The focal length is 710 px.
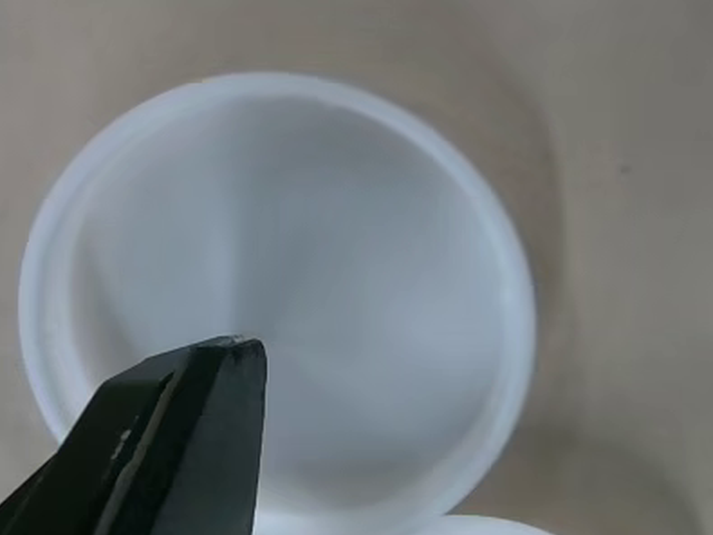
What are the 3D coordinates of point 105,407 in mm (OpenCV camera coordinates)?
(-25, 14, 74)

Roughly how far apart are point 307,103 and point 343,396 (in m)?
0.039

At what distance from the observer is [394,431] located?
97 millimetres

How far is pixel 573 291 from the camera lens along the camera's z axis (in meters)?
0.092

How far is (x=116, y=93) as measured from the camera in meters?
0.092

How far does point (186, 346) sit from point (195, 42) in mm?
38

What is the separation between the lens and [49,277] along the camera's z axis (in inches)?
3.67

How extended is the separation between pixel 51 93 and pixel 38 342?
0.032m

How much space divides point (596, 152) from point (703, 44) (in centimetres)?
1.9

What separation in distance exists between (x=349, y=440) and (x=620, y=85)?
0.195 feet

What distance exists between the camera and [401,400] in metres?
0.096

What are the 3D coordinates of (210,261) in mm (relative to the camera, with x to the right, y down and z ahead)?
(-19, -1, 96)

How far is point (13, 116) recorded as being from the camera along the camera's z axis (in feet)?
0.310

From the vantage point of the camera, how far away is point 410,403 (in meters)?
0.096

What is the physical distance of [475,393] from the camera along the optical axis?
94 millimetres

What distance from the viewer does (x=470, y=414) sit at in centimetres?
9.5

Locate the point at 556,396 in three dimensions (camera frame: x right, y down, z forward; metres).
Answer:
(0.028, 0.018, 0.095)
